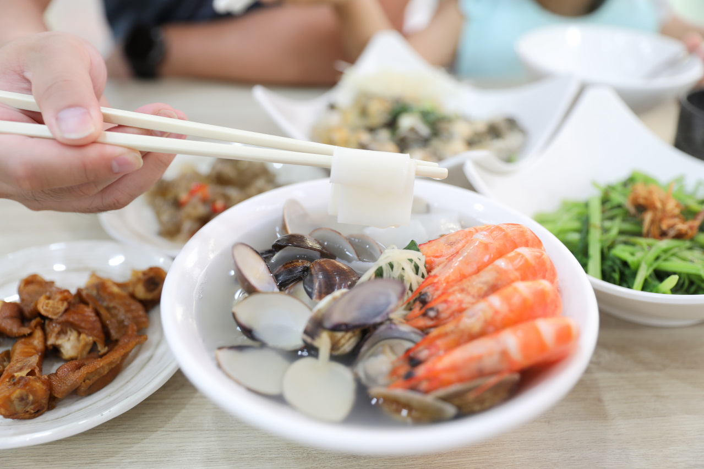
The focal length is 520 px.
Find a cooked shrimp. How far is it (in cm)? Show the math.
Pixel: (496, 354)
Edge pixels: (389, 387), (578, 329)
Size in the image = sqrt((578 - 389)^2 + (387 - 329)^2) = 198 px
True size ≈ 8.1 cm
Distance = focal length * true size / size in the image = 520 * 8.1 / 198 = 21.3 cm
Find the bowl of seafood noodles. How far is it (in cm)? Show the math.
Pixel: (376, 309)
Edge pixels: (161, 309), (594, 330)
Size in the image = sqrt((594 - 161)^2 + (330 - 309)^2) = 434 px
True size ≈ 20.5 cm
Distance = focal length * true size / size in the image = 520 * 20.5 / 434 = 24.6 cm
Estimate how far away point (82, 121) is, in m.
0.247
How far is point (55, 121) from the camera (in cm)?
24.7
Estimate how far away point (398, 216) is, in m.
0.289
